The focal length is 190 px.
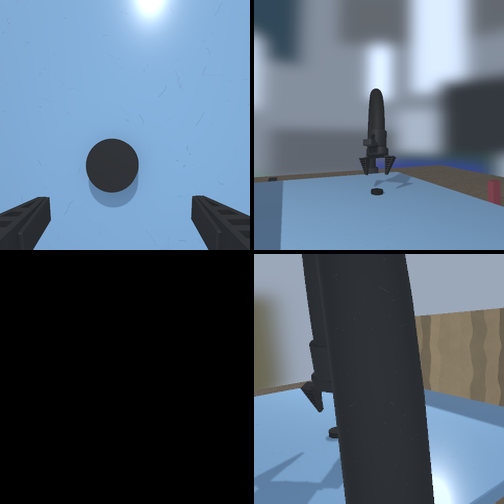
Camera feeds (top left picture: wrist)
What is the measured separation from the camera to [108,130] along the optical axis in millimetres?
180

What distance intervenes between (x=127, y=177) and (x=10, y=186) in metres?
0.12

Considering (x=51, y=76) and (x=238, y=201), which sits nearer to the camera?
(x=238, y=201)

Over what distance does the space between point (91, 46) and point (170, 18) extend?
8.6cm

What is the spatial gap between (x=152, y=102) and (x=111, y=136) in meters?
0.05

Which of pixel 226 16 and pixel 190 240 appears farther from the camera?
pixel 226 16

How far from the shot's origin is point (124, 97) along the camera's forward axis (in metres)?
0.18

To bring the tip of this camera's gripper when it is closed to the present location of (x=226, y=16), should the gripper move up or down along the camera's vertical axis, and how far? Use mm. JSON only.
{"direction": "up", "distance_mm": 155}

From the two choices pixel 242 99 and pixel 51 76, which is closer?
pixel 242 99

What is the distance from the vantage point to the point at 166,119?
0.17 m

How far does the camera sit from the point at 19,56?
0.20 meters

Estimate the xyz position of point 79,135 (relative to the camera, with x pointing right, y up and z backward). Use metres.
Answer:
(-0.044, -0.011, -0.183)

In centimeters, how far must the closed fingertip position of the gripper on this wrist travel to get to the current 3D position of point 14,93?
16.8

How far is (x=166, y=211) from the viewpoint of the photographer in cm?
16.3

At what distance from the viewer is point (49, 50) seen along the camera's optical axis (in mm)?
201

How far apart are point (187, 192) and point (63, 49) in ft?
0.62

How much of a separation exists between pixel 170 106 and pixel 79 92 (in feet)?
0.30

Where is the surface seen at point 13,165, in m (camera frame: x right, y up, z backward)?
(-0.111, -0.041, -0.186)

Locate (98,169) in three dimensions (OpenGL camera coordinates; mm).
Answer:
(-23, -39, -162)

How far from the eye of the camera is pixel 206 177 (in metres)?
0.16

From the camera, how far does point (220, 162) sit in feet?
0.54

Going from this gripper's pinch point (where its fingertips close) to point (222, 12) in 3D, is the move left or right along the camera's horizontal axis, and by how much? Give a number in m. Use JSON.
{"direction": "right", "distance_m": 0.100}

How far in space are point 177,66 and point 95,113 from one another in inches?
3.67

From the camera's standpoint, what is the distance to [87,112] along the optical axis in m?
0.18

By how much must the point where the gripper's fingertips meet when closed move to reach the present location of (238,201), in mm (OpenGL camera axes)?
(99, -17, -51)
